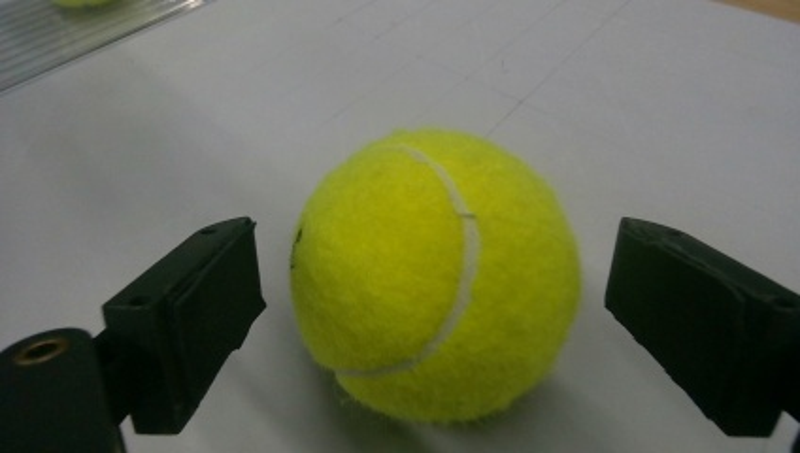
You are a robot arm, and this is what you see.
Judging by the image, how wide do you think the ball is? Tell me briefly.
Close to 62 mm.
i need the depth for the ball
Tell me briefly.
Roughly 73 mm from the viewpoint.
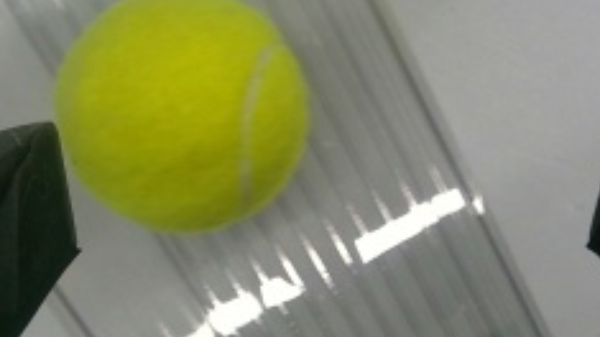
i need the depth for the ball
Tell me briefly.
Roughly 140 mm from the viewpoint.
